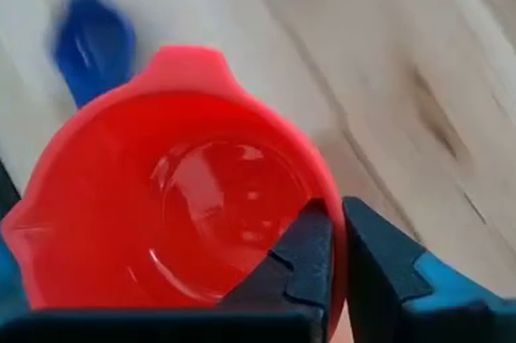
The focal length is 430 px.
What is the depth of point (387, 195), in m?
0.239
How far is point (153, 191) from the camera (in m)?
0.135
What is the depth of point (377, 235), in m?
0.083
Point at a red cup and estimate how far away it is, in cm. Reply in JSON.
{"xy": [178, 175], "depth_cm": 13.8}
